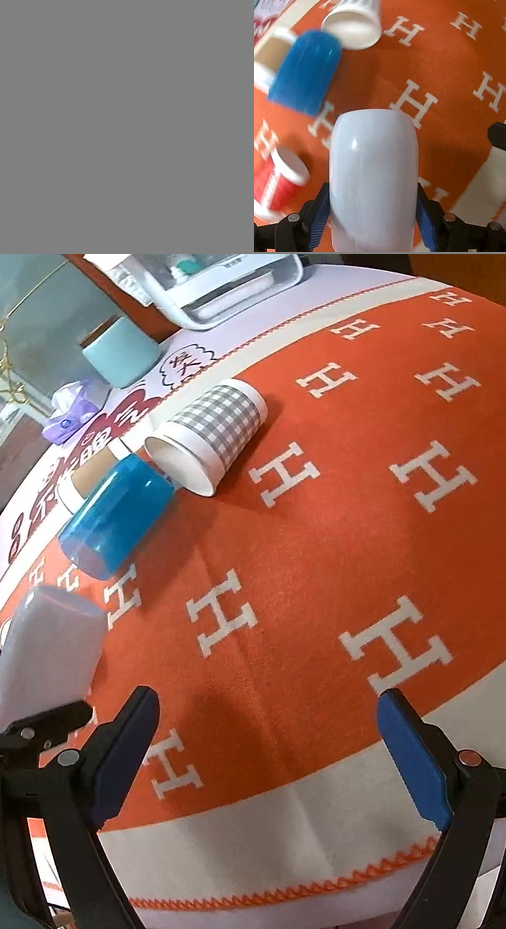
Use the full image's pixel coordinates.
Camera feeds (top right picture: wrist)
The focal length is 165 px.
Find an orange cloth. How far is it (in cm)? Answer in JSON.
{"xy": [443, 61], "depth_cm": 18.8}
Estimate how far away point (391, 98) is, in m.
0.196
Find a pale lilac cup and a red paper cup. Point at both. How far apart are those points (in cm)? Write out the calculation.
Pale lilac cup: pixel (372, 184), depth ≈ 8.2 cm
Red paper cup: pixel (275, 184), depth ≈ 15.4 cm
Gap in the image plane ≈ 11.1 cm
Depth gap = 15.4 - 8.2 = 7.2 cm
Total distance = √(gap in the image plane² + depth gap²) = √(11.1² + 7.2²) = 13.2 cm
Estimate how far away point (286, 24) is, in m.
0.224
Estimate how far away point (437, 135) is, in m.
0.187
